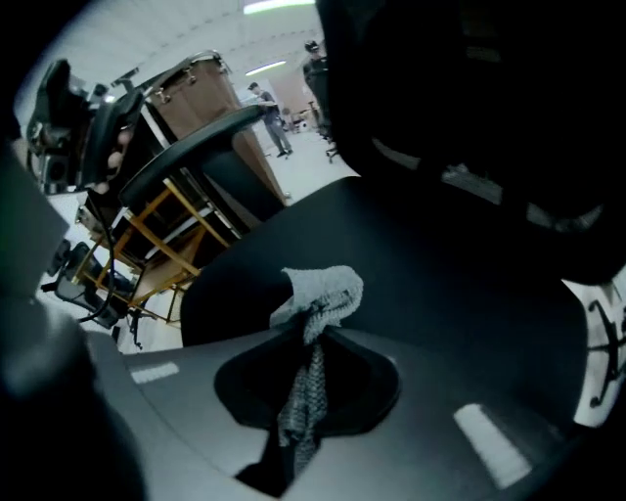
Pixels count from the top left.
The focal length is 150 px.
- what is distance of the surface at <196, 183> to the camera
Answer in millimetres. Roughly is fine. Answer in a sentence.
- Measured from the camera, the surface at <196, 183> is 513 mm away.
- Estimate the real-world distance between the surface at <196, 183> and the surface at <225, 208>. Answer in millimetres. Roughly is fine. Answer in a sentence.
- Taking depth into account, the surface at <196, 183> and the surface at <225, 208> are 180 mm apart.
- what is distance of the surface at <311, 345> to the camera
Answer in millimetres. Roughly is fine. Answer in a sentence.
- The surface at <311, 345> lies at roughly 94 mm from the camera.
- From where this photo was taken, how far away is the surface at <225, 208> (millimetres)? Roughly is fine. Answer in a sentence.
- The picture puts the surface at <225, 208> at a depth of 644 mm.
